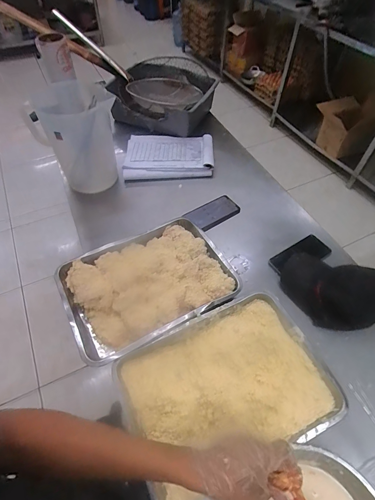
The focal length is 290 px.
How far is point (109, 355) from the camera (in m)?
0.67
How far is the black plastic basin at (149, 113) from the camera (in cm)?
113.4
